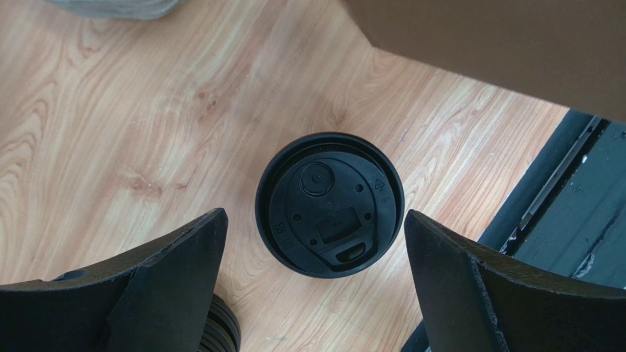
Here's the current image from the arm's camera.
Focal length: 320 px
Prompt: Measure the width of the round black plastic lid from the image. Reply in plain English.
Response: 8.3 cm

